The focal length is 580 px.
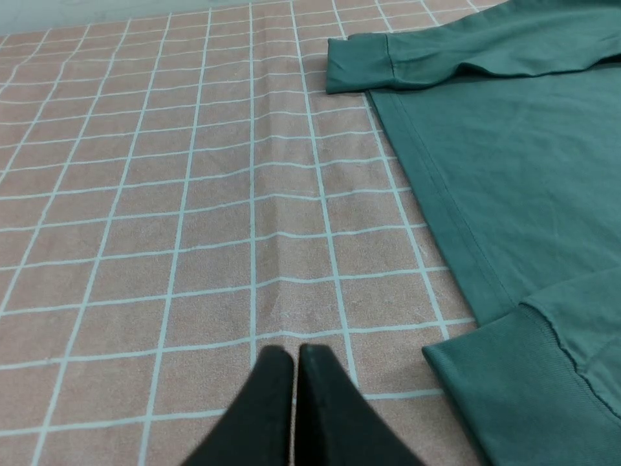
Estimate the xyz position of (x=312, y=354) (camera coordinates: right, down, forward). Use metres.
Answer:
(0.000, 0.023, 0.111)

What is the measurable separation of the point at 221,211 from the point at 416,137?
0.503 ft

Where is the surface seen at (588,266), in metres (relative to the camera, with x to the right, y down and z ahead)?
(0.145, 0.018, 0.315)

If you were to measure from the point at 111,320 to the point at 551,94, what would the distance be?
0.36 metres

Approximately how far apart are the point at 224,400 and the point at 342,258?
0.11 metres

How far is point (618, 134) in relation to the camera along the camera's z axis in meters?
0.41

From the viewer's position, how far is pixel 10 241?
0.37m

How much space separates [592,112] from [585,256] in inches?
6.31

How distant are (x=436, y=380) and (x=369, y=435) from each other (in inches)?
7.62

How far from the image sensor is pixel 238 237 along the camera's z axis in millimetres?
353

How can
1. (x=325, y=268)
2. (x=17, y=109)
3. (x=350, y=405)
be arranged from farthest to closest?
(x=17, y=109) > (x=325, y=268) > (x=350, y=405)

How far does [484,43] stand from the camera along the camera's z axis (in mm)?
521

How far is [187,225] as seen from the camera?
367mm

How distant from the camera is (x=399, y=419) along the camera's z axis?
25.0 cm

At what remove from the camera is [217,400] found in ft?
0.86

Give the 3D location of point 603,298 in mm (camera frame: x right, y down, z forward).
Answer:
(141, 32, 290)

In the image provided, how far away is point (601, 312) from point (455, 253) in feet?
0.25

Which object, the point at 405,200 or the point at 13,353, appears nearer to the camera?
the point at 13,353

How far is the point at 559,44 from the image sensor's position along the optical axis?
0.51 m

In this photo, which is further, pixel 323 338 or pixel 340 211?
pixel 340 211

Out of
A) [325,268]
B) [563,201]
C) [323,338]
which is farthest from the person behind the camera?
[563,201]

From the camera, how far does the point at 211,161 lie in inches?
16.70

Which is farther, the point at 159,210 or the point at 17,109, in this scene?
the point at 17,109
